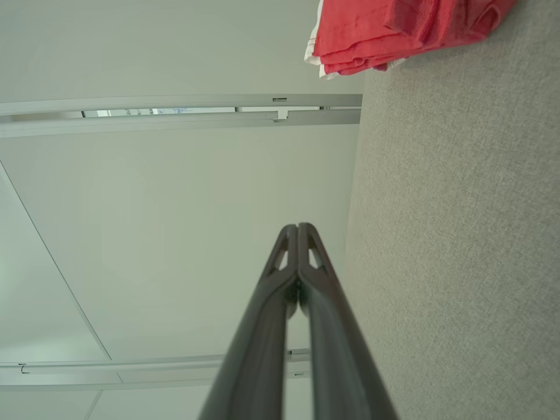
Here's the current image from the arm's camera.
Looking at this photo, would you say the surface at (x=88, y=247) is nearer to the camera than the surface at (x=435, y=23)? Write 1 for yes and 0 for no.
0
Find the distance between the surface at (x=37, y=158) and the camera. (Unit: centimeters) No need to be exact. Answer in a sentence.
It's 76 cm away.
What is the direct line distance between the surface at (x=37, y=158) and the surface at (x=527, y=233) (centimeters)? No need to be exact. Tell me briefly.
Best guess: 100 cm.
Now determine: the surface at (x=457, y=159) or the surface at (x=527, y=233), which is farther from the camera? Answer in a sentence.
The surface at (x=457, y=159), it's more distant.
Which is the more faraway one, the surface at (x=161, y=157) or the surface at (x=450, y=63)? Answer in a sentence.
That's the surface at (x=161, y=157).
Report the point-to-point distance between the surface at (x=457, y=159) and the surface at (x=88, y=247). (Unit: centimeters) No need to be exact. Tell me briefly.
About 103 cm.
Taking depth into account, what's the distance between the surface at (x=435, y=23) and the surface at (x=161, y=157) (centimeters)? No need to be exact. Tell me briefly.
Just about 74 cm.
